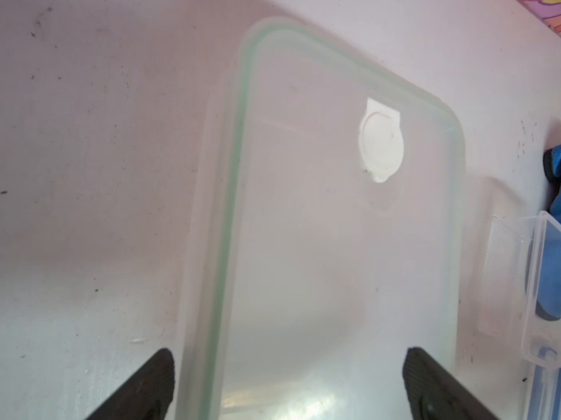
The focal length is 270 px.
- measured depth of the point at x=502, y=224: 0.31 m.
- the point at x=62, y=316 depth from viewpoint: 0.13 m.
- nearer the camera, the point at x=88, y=166 or the point at x=544, y=206: The point at x=88, y=166.
- the point at x=460, y=280 depth value: 0.26 m.
- distance from the point at x=327, y=11 to the point at x=449, y=128: 0.16 m.
- the point at x=327, y=11 vs the point at x=449, y=128 nearer camera: The point at x=327, y=11.
